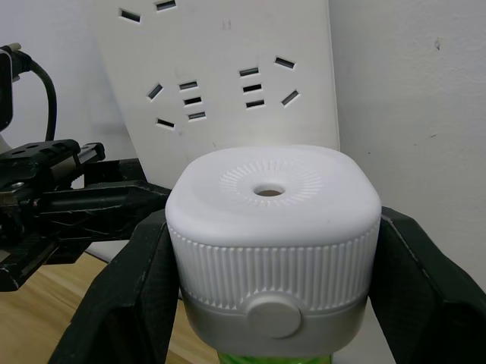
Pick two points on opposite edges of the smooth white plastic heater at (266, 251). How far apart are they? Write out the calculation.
Actual size ≈ 4.9 cm
Edge pixels: (175, 251), (374, 251)
Size in the image = 374 − 175 = 199 px
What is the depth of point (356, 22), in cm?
13.3
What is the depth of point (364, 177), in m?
0.085
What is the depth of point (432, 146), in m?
0.150
